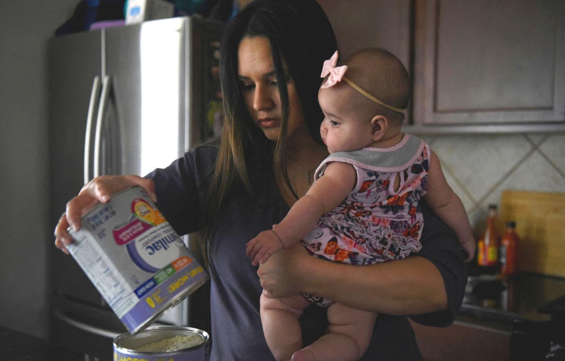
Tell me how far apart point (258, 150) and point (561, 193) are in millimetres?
1542

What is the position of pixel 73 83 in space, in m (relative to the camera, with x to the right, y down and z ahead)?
(-1.03, -0.48, 2.54)

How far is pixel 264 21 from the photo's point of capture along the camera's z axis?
1.07 m

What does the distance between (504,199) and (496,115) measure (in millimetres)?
521

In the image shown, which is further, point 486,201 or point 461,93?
point 486,201

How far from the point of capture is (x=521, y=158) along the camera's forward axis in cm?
222

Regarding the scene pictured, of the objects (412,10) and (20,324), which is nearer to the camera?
(412,10)

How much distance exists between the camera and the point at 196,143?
6.98 ft

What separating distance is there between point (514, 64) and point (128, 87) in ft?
5.16

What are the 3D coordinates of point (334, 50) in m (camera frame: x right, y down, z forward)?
(0.12, -0.29, 1.15)

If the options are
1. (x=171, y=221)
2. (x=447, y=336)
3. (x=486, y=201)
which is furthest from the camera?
(x=486, y=201)

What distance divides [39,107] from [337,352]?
242 cm

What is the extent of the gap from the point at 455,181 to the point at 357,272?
65.8 inches

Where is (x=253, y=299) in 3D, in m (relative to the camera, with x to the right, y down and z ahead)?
(-0.06, 0.24, 1.03)

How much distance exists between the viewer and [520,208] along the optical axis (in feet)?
7.25

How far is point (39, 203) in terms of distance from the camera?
2.76 meters

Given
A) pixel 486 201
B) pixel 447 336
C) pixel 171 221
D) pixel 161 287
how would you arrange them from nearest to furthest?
pixel 161 287 < pixel 171 221 < pixel 447 336 < pixel 486 201

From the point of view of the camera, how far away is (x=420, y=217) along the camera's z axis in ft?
3.17

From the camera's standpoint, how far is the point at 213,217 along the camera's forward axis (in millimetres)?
1108

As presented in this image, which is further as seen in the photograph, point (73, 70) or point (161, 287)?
point (73, 70)

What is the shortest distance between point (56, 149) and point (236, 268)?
1987 mm

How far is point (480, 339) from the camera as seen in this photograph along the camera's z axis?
1.76 m

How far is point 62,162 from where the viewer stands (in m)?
2.63
